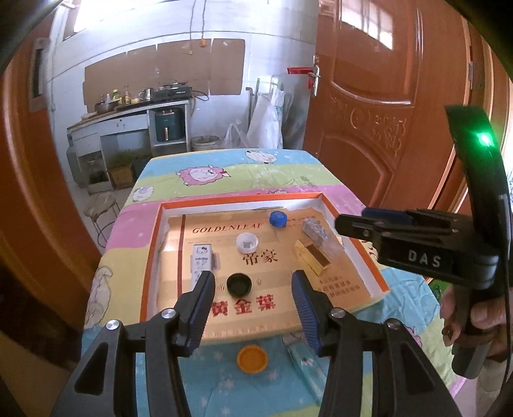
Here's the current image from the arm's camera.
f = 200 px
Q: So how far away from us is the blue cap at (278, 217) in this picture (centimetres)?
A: about 32.2 centimetres
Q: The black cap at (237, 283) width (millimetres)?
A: about 30 millimetres
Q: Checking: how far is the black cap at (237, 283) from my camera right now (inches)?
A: about 9.0 inches
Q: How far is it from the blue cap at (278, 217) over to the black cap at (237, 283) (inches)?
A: about 5.4 inches
